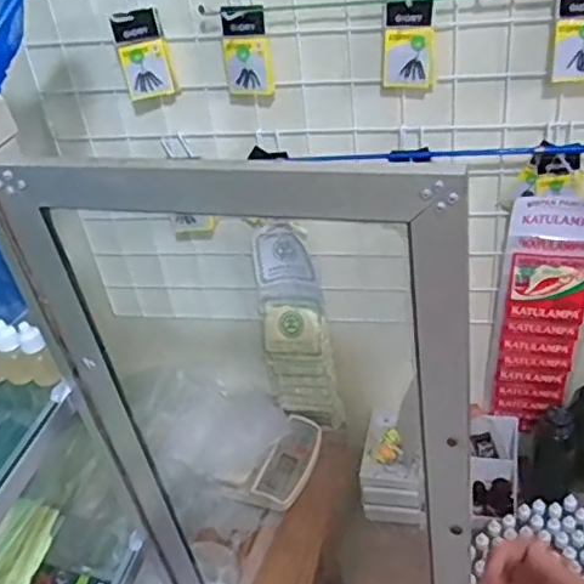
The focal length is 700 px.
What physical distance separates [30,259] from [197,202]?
138 mm

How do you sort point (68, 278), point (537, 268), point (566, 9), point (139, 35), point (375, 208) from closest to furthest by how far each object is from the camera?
1. point (375, 208)
2. point (68, 278)
3. point (566, 9)
4. point (139, 35)
5. point (537, 268)

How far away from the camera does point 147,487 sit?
607 mm

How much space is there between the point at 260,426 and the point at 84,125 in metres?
0.488

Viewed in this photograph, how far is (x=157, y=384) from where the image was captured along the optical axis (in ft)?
3.592

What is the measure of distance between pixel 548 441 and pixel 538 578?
0.533m

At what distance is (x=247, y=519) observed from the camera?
961mm

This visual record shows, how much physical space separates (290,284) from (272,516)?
32.3 cm

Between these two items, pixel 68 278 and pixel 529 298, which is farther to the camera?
pixel 529 298

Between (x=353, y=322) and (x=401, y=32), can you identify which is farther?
(x=353, y=322)

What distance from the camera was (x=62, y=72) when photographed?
2.785ft

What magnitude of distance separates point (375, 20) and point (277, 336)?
443mm

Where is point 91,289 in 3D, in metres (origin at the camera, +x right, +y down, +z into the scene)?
(-0.292, -0.003, 1.039)

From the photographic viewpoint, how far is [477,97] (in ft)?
2.563

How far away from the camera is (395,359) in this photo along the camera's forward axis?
0.993 m

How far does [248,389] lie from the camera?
108.3cm

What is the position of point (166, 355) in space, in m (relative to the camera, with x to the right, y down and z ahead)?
(-0.191, 0.098, 1.083)

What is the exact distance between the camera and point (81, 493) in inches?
36.30

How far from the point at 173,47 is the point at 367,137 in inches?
9.62

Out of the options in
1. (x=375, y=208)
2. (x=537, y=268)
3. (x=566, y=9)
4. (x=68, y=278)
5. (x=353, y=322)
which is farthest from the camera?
(x=353, y=322)

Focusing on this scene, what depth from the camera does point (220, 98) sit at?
839mm

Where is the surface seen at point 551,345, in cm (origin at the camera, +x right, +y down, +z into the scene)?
(34.9, 7.2, 91.9)
